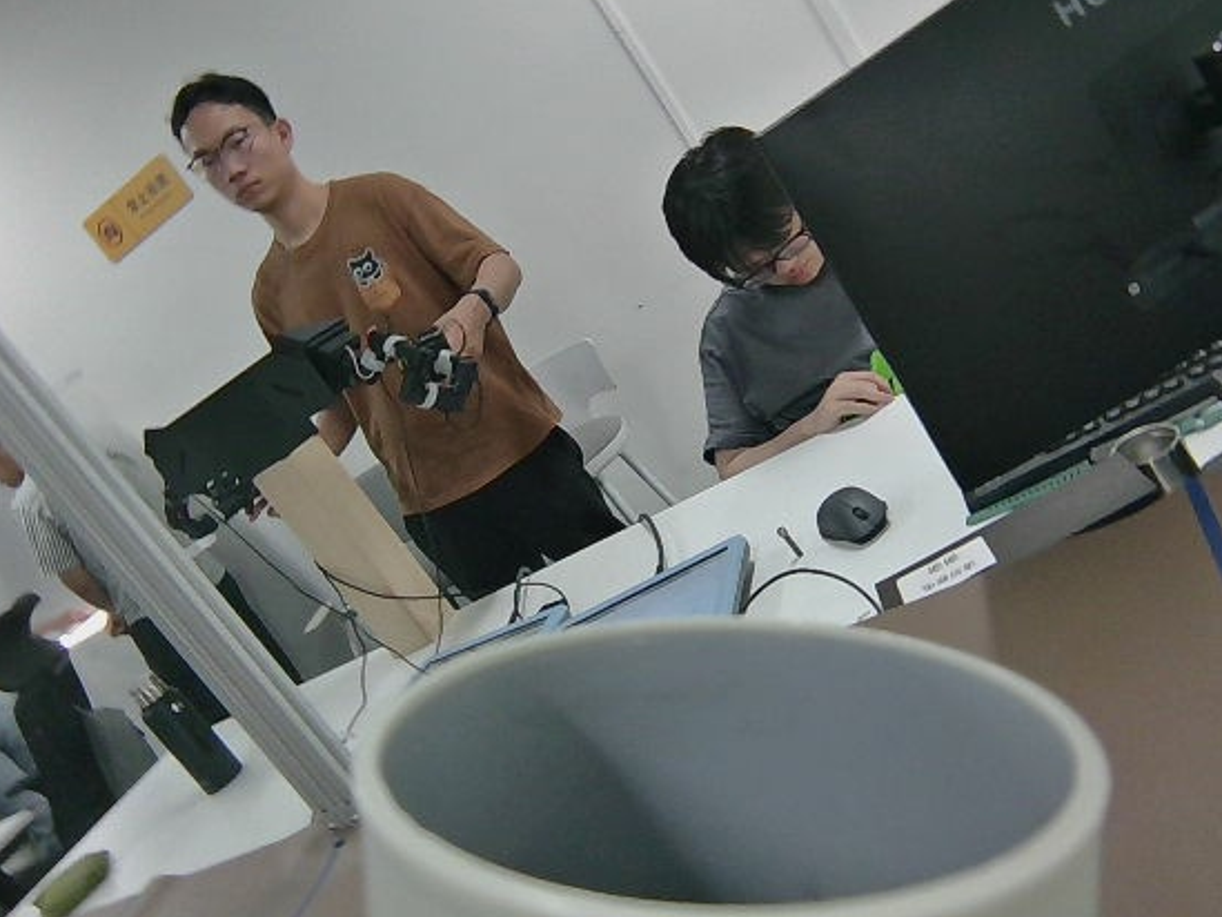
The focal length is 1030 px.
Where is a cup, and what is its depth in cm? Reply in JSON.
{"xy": [662, 786], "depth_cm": 16.2}
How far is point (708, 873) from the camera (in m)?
0.164
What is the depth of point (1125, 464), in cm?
82.1
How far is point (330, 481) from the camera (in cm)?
170.2
